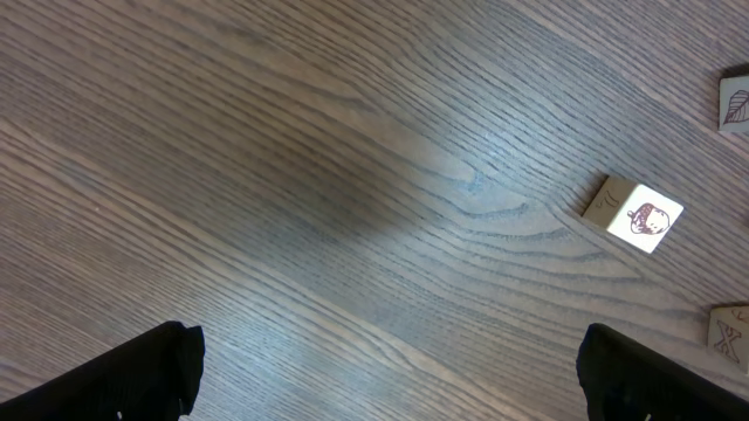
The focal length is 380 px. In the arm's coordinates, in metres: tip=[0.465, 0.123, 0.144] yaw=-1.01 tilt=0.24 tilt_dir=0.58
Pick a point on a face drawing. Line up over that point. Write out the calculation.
Face drawing: at (651, 222)
Where the gripper would land: (375, 215)
Gap right in the picture ≈ 0.152 m
Gap up in the picture ≈ 0.005 m
Picture right, in the arm's axes = (cos(yaw), sin(yaw)) = (cos(-1.01), sin(-1.01)) = (0.532, -0.847)
Picture up, in the arm's axes = (-sin(yaw), cos(yaw)) = (0.847, 0.532)
Move = gap right * picture right + gap up * picture up = 0.152 * (0.532, -0.847) + 0.005 * (0.847, 0.532) = (0.085, -0.126) m
Goal = tip + move = (0.465, 0.123) + (0.085, -0.126) = (0.550, -0.003) m
Distance to move = sqrt(0.085^2 + (-0.126)^2) = 0.152 m
Lined up before moving (within 0.02 m)? 0.152 >= 0.02, so no
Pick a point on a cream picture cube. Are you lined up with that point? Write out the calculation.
Cream picture cube: at (729, 317)
Where the gripper would land: (375, 215)
Gap right in the picture ≈ 0.226 m
Gap up in the picture ≈ -0.062 m
Picture right, in the arm's axes = (cos(yaw), sin(yaw)) = (cos(-1.01), sin(-1.01)) = (0.532, -0.847)
Picture up, in the arm's axes = (-sin(yaw), cos(yaw)) = (0.847, 0.532)
Move = gap right * picture right + gap up * picture up = 0.226 * (0.532, -0.847) + (-0.062) * (0.847, 0.532) = (0.068, -0.224) m
Goal = tip + move = (0.465, 0.123) + (0.068, -0.224) = (0.533, -0.101) m
Distance to move = sqrt(0.068^2 + (-0.224)^2) = 0.234 m
Lined up (within 0.02 m)? 0.234 >= 0.02, so no
